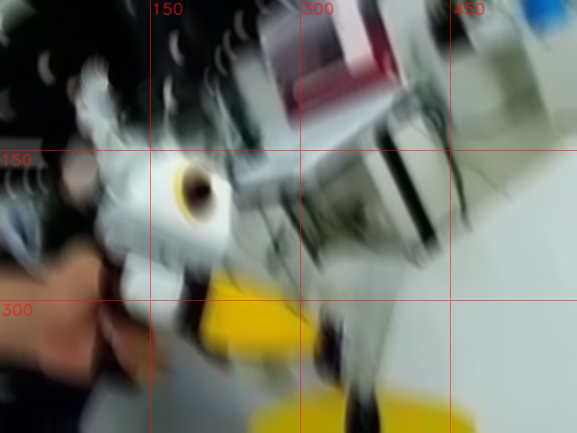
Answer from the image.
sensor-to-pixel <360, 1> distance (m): 0.588
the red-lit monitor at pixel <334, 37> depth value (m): 0.669
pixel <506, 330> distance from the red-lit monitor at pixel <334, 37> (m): 0.534
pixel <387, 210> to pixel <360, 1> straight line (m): 1.618
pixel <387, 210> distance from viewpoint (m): 2.128
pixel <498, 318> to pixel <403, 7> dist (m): 4.562
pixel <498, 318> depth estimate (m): 0.357
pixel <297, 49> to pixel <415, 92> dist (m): 0.289
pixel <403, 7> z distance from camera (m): 4.132
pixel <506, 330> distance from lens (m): 0.337
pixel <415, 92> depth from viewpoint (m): 0.569
